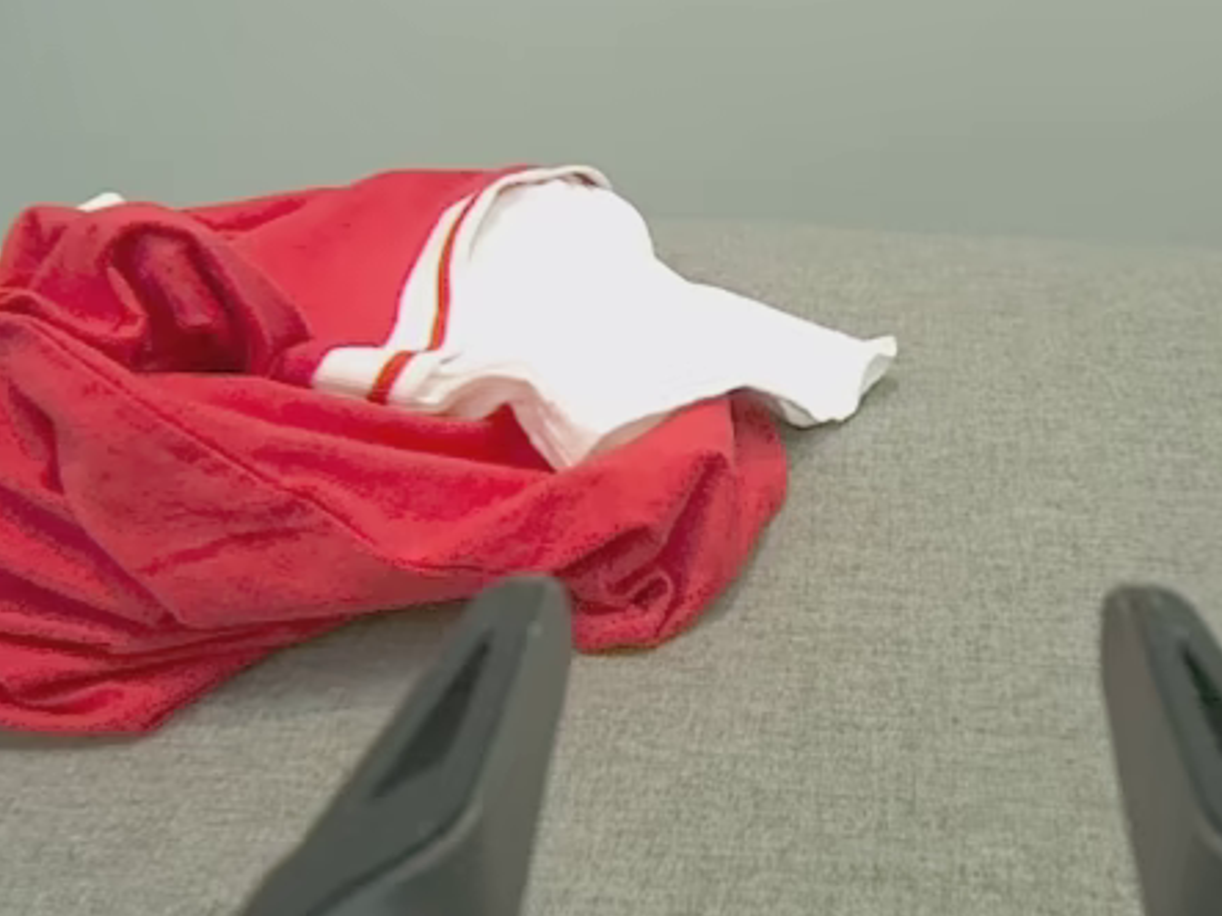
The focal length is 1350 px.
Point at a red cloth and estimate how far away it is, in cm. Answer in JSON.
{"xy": [86, 506], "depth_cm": 22.3}
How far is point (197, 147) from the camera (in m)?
0.742
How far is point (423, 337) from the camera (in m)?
0.294
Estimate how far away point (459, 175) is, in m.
0.363
